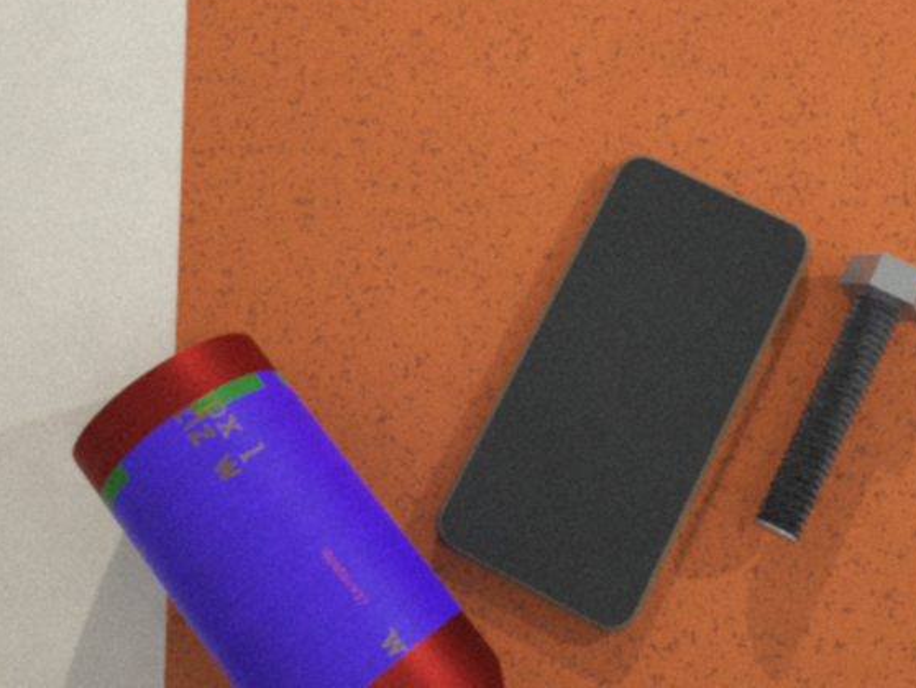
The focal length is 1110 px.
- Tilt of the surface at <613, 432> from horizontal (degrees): 0°
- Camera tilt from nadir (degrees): 12°
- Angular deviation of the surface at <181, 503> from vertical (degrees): 77°
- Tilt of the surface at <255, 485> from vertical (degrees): 69°
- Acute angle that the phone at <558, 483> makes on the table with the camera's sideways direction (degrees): 62°
